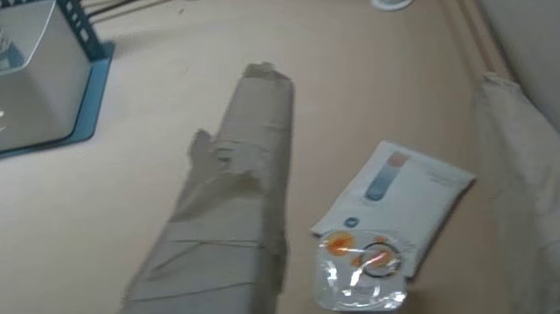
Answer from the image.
Taking the point at column 468, row 192 as the reference, the point at column 43, row 24 is farther away by 15.8cm.
The point at column 200, row 58 has a depth from the camera of 70.1cm.
Of the two, the point at column 311, row 163 and the point at column 168, row 111, the one nearest the camera is the point at column 311, row 163.
In camera coordinates, the point at column 385, row 144 has a depth of 52.7cm.
The point at column 0, row 229 appears at a camera distance of 56.5cm.
